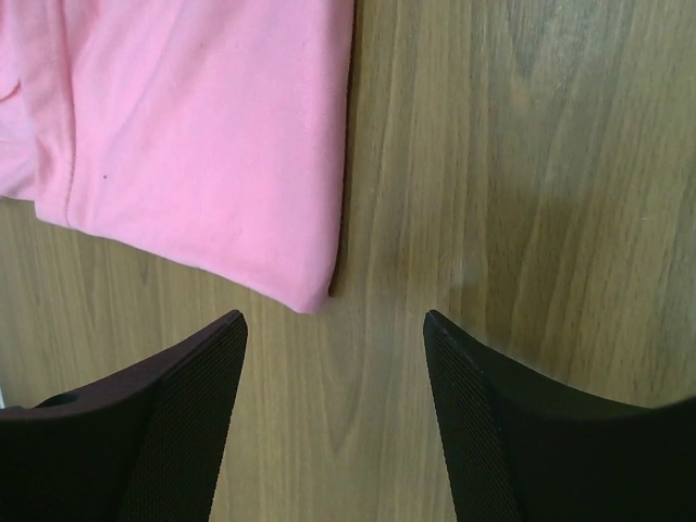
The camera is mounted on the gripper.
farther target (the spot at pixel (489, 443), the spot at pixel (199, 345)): the spot at pixel (199, 345)
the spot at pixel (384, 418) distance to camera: 18.5 centimeters
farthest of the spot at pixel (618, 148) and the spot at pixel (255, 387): the spot at pixel (255, 387)
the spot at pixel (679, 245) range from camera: 11.6 centimeters
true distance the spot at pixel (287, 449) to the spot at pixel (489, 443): 17.0 centimeters
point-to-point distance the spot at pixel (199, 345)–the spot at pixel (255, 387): 12.9 centimeters
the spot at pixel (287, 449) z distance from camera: 22.5 centimeters
